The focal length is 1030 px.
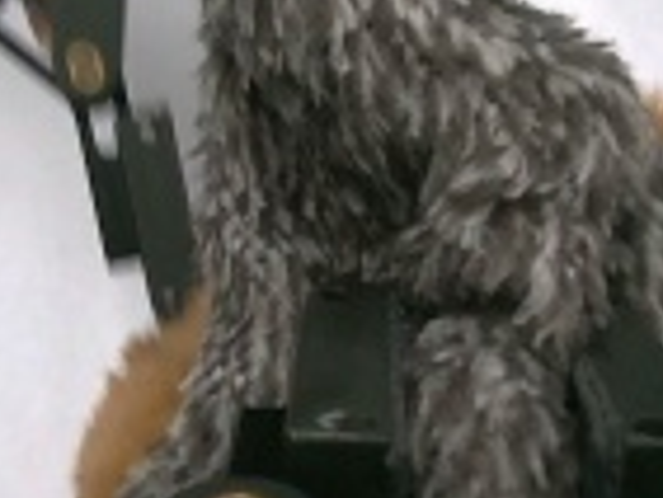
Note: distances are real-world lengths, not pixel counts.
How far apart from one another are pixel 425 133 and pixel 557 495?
1.41 inches

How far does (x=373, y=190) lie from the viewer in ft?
0.337

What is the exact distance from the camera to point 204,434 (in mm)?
95

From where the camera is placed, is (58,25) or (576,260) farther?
(58,25)

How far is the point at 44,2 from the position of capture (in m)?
0.152

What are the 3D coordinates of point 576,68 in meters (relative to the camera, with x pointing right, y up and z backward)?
(0.024, 0.018, -0.100)

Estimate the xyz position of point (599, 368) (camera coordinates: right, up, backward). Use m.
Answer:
(0.022, -0.010, -0.084)

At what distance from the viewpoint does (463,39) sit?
0.318 ft

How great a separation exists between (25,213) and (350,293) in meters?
0.193

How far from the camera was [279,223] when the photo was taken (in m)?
0.109

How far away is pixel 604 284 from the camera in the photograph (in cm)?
9.3

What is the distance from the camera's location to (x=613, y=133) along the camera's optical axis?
0.319 feet

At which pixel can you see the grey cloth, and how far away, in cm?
(420, 115), 9.7 cm

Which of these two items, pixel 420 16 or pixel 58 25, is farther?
pixel 58 25

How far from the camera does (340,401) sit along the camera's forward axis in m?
0.078

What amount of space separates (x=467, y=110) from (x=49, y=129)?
0.215 metres
